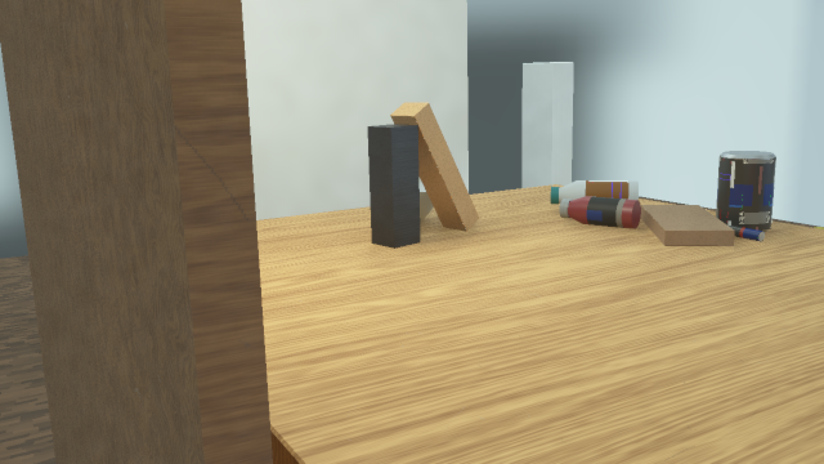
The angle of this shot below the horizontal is 12°.
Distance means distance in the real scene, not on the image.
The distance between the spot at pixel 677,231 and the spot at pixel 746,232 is 11 centimetres.
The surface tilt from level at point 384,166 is 90°.
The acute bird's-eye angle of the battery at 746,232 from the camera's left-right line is 60°.
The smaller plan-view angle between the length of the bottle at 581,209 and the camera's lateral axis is 34°.
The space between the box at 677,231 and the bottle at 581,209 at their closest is 1 centimetre.
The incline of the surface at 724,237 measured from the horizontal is 89°.
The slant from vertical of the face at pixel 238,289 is 0°.
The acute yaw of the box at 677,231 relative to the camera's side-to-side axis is 83°.
